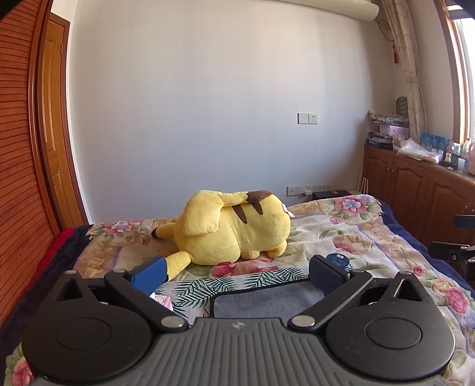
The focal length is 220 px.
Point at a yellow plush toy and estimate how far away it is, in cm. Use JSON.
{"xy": [231, 229], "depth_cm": 65.8}
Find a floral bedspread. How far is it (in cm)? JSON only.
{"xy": [371, 237], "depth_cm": 74.3}
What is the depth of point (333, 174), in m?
1.71
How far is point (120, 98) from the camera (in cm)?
127.6
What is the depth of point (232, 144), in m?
1.53
